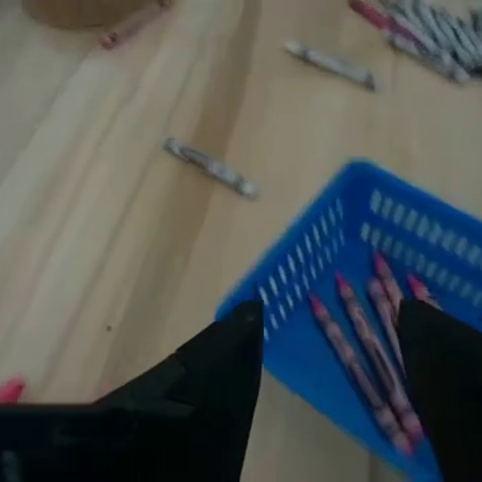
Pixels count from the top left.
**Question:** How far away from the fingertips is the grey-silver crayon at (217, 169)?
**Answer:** About 21 centimetres.

